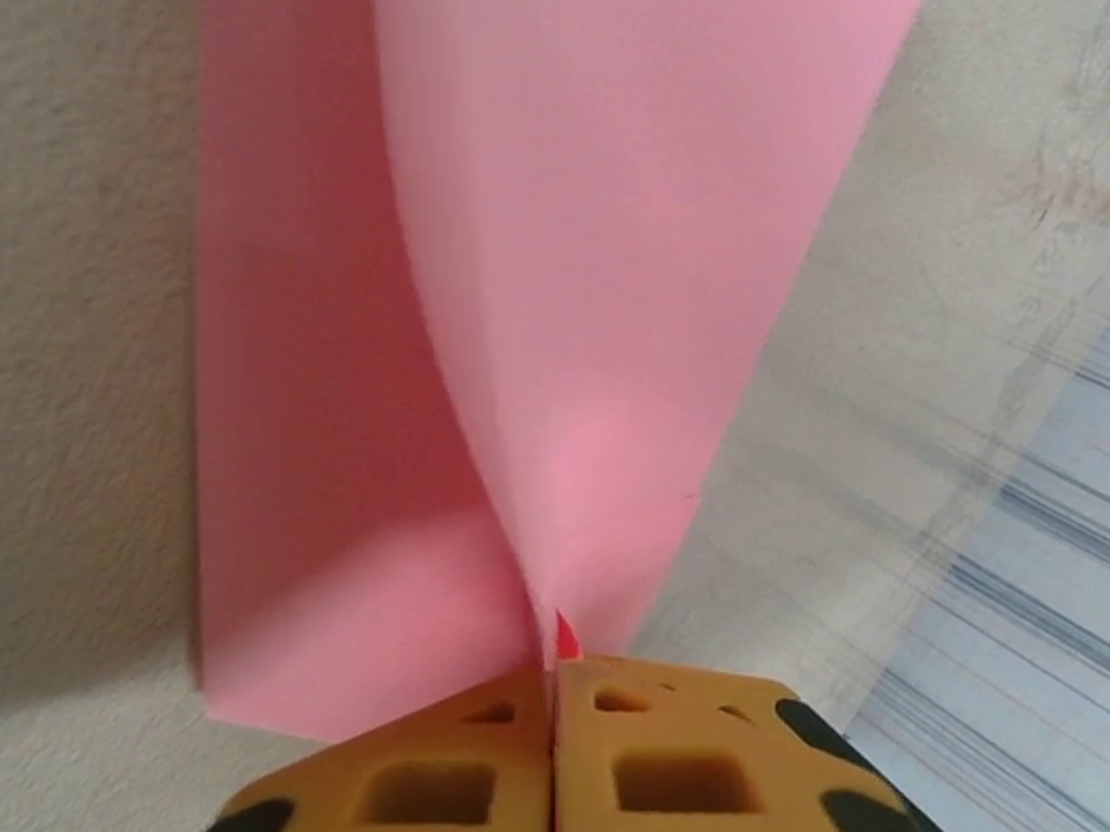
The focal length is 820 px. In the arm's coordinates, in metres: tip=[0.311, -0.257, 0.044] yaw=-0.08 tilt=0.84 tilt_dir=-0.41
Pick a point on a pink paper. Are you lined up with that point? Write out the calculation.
Pink paper: pixel (619, 95)
Spot straight below the gripper: (409, 577)
Offset right in the image ~ 0.039 m
Offset up in the image ~ 0.053 m
Image right, in the arm's axes = (cos(yaw), sin(yaw)) = (cos(-0.08), sin(-0.08)) = (0.997, -0.080)
Image up, in the arm's axes = (-sin(yaw), cos(yaw)) = (0.080, 0.997)
Move = offset right * image right + offset up * image up = 0.039 * (0.997, -0.080) + 0.053 * (0.080, 0.997) = (0.043, 0.050) m
Goal = tip + move = (0.311, -0.257) + (0.043, 0.050) = (0.354, -0.207) m
Distance to move = sqrt(0.043**2 + 0.050**2) = 0.066 m
Lined up (within 0.02 m)? 0.066 >= 0.02, so no
